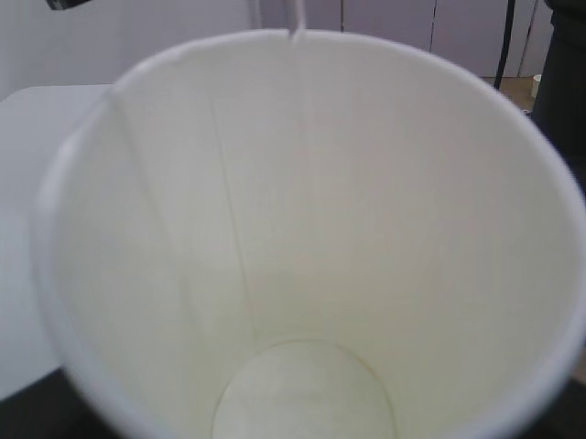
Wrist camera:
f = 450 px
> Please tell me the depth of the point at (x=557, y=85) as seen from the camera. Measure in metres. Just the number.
0.334
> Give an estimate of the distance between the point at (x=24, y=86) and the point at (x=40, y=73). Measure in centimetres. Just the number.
3.3
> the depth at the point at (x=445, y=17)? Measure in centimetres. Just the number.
152.9
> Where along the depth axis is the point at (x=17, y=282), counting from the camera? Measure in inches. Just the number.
13.9
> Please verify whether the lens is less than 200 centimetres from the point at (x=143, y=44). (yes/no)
Yes.
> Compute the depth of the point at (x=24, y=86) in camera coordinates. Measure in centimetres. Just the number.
65.7
